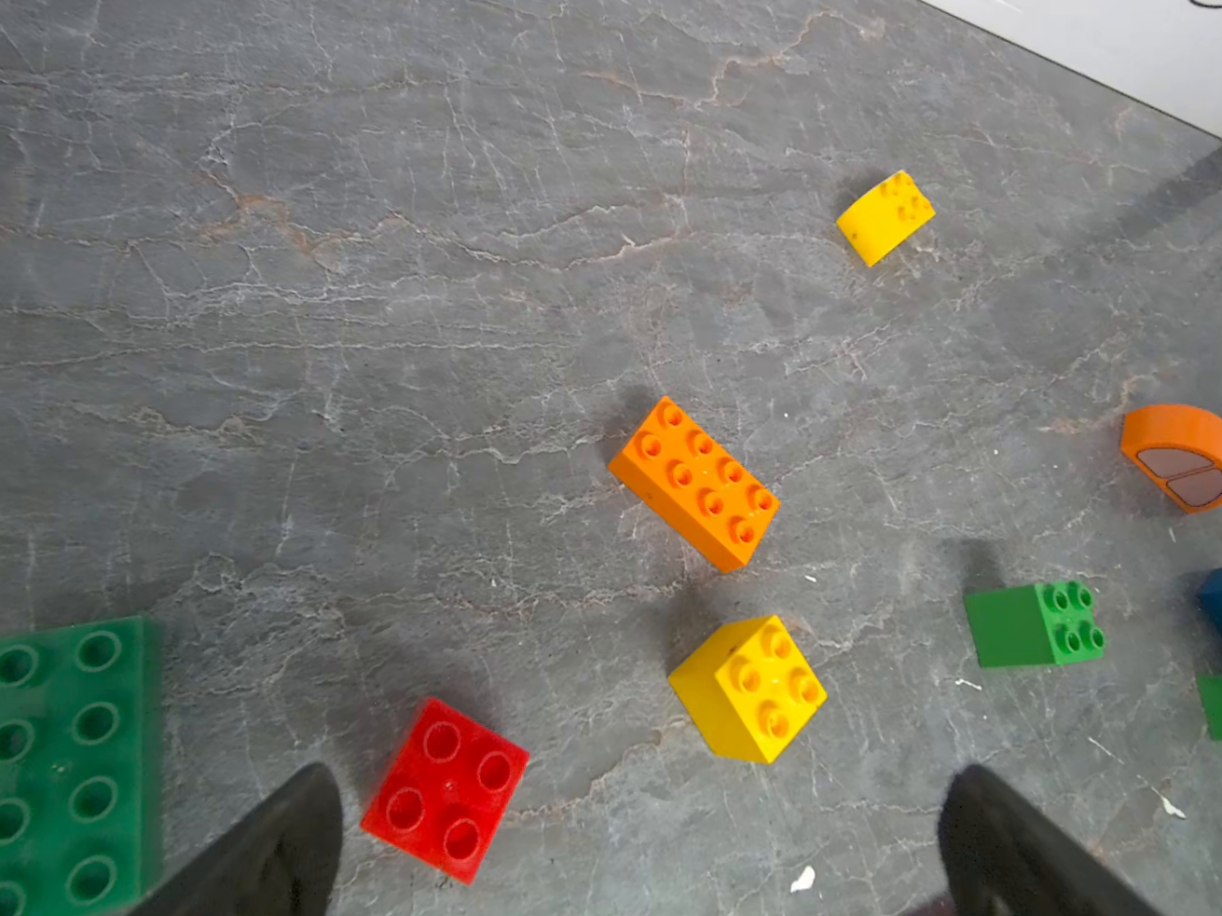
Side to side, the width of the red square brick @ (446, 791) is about 3.1 centimetres.
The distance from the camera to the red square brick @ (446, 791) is 16.0 centimetres.
